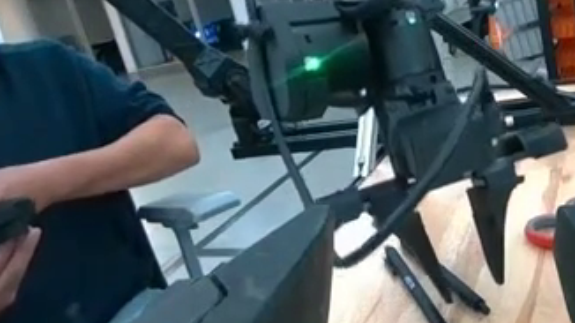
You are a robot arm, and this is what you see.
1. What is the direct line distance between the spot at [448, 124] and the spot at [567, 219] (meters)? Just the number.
0.262
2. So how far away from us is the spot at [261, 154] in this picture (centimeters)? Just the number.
89.2
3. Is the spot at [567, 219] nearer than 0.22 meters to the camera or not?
Yes
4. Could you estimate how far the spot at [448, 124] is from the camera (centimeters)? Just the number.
34.6
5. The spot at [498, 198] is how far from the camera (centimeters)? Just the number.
37.7
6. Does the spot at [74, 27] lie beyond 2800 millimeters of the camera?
Yes
